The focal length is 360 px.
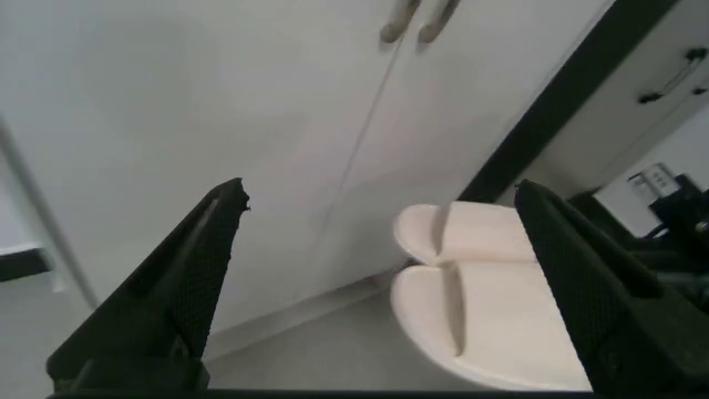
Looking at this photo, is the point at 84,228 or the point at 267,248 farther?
the point at 267,248

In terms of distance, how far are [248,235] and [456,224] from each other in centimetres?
22.7

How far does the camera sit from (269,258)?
458 mm

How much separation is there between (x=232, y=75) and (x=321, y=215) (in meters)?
0.23

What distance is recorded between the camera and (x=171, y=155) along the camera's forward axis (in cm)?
27.8

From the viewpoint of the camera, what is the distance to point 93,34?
0.656ft

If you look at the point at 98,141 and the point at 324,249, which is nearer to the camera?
the point at 98,141

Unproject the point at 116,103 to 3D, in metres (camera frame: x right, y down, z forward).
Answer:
(-0.151, -0.065, 0.231)

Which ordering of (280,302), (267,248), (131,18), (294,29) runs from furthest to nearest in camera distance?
(280,302)
(267,248)
(294,29)
(131,18)

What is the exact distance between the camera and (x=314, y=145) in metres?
0.36

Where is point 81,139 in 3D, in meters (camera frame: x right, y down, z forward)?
(-0.176, -0.042, 0.233)

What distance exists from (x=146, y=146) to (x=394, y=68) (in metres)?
0.23

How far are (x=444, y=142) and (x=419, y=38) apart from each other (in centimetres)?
19.0

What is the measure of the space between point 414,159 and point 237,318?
346 millimetres

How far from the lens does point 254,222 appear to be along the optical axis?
391 millimetres

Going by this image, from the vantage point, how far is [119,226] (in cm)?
29.4

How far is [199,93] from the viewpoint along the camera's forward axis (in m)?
0.26

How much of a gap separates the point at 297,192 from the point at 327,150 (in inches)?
2.29

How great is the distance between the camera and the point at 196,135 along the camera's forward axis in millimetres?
280

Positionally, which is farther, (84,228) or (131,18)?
(84,228)

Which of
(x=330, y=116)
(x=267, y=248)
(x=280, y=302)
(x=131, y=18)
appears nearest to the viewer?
(x=131, y=18)

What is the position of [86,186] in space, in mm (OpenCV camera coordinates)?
(-189, -12, 256)

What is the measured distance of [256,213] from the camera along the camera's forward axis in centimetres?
38.3
